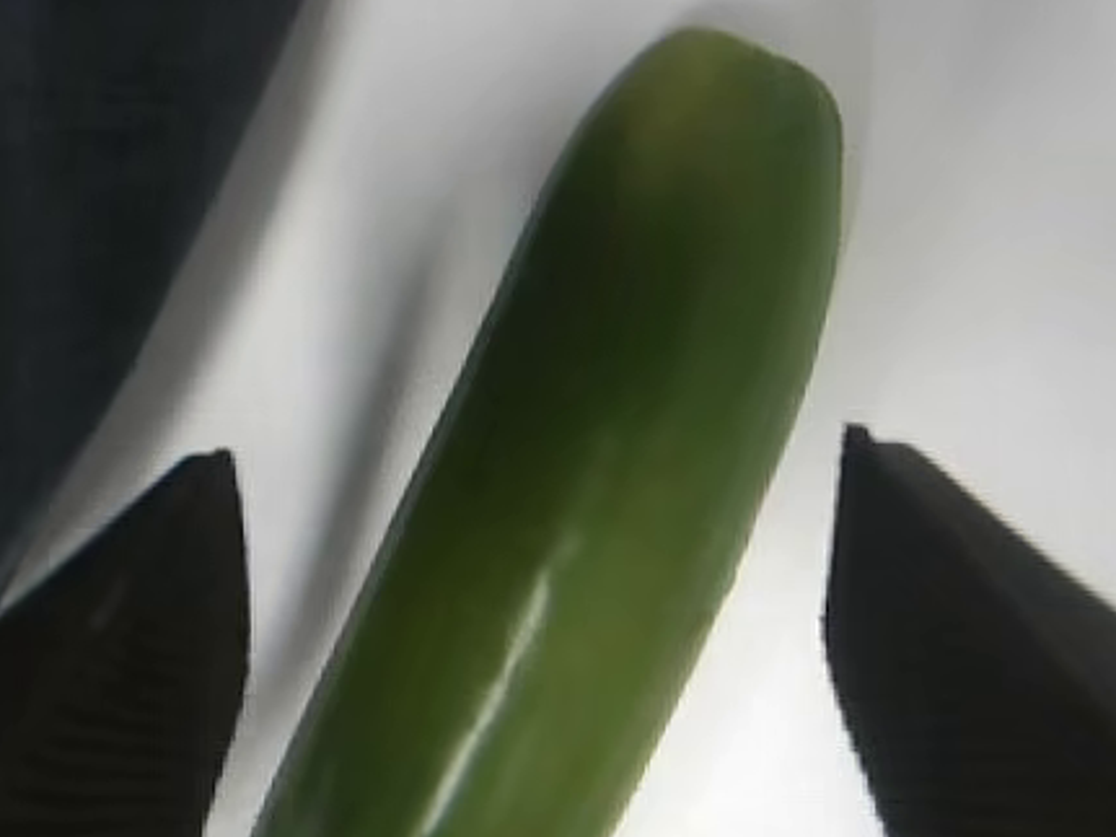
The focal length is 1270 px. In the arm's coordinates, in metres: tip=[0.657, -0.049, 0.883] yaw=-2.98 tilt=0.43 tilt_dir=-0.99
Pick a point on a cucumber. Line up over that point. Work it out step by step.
Cucumber: pixel (532, 618)
Going straight down, the gripper lands at: (592, 465)
Error right in the image: about -0.008 m
Error up in the image: about -0.019 m
Image right, in the arm's axes = (cos(yaw), sin(yaw)) = (cos(-2.98), sin(-2.98)) = (-0.987, -0.161)
Image up, in the arm's axes = (-sin(yaw), cos(yaw)) = (0.161, -0.987)
Move = error right * image right + error up * image up = -0.008 * (-0.987, -0.161) + (-0.019) * (0.161, -0.987) = (0.005, 0.020) m
New position = tip + move = (0.657, -0.049) + (0.005, 0.020) = (0.662, -0.029) m
Length of the move = sqrt(0.005^2 + 0.020^2) = 0.021 m
Already lined up (within 0.02 m)? 0.021 >= 0.02, so no
